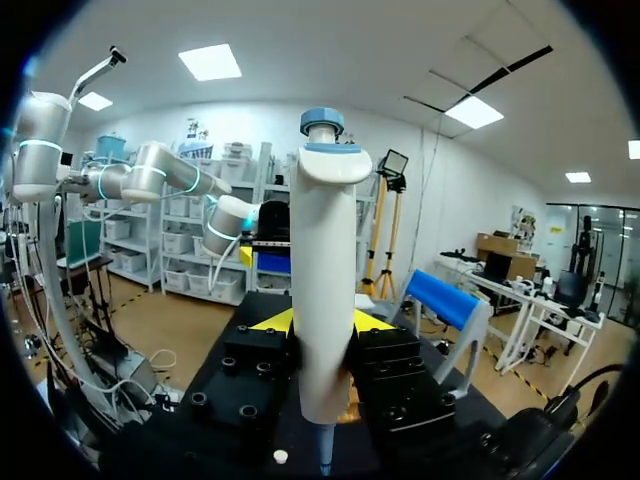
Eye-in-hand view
the surface at (452, 164) depth estimate:
9 feet
farther object (the surface at (246, 110) | the pipette located at (323, 300)):
the surface at (246, 110)
more distant: the surface at (458, 318) or the surface at (144, 259):
the surface at (144, 259)
camera range to the surface at (209, 343):
5 feet
depth at the surface at (427, 88):
5 feet
distance between the surface at (452, 164) and the pipette located at (323, 300):
11 feet
viewer distance to the surface at (389, 179):
8 feet
